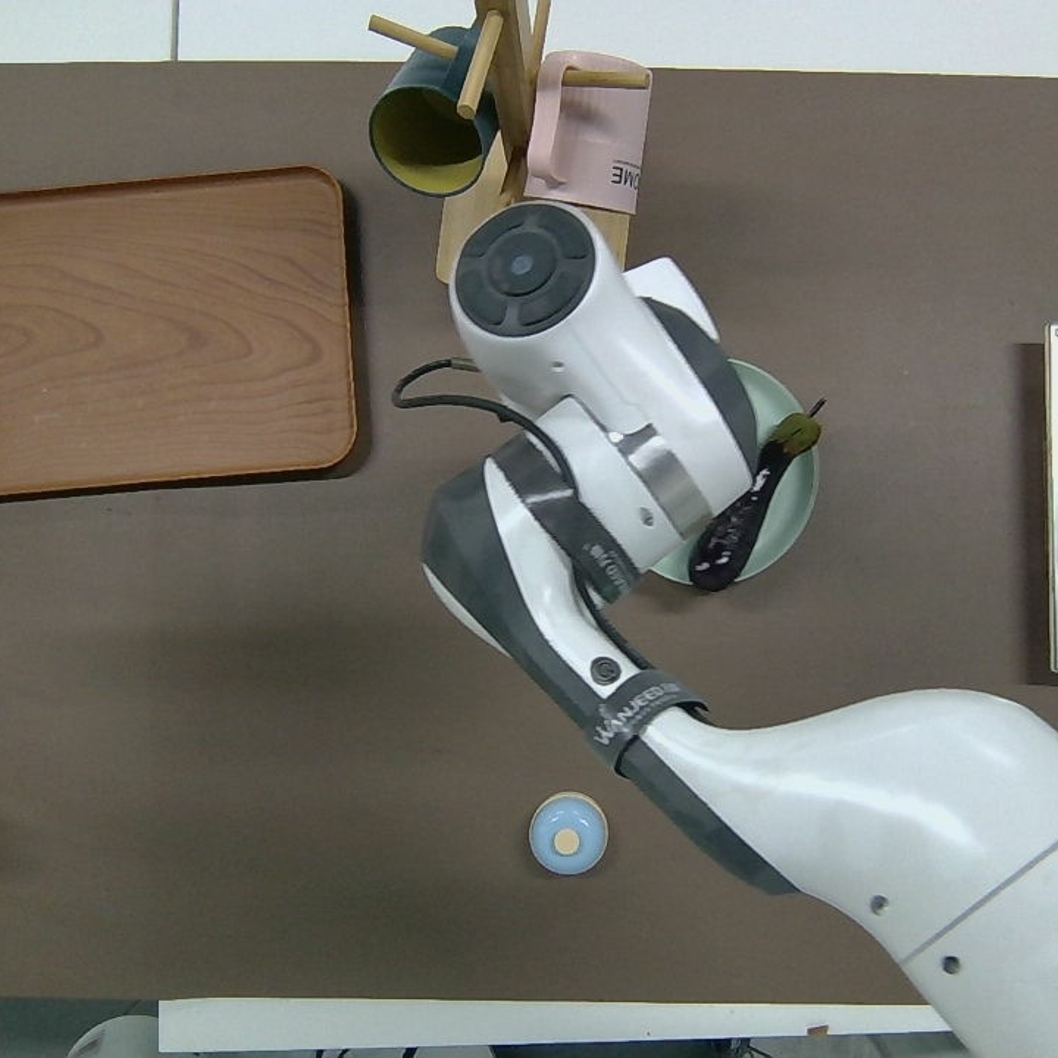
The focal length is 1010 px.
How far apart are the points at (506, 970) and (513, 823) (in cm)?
11.6
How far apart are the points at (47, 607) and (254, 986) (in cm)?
35.7
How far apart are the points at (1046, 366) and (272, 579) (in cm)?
67.3
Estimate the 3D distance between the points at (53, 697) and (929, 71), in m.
0.924
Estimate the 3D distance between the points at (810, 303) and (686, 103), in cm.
20.7
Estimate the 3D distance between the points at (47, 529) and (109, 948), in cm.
34.7
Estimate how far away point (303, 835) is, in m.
0.833
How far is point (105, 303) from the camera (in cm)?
86.3
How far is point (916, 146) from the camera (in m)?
0.885
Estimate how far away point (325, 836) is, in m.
0.834
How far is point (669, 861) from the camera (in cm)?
83.4
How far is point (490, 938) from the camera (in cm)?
81.9
